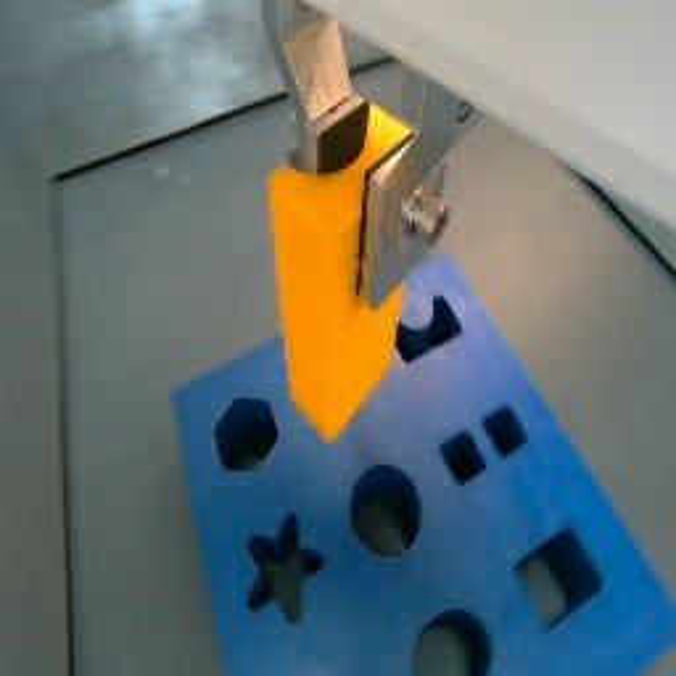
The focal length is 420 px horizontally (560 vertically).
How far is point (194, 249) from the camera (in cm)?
41.7
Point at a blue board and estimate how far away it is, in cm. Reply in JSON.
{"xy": [503, 540], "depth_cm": 23.6}
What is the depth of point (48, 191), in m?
0.459
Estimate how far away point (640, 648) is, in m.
0.211
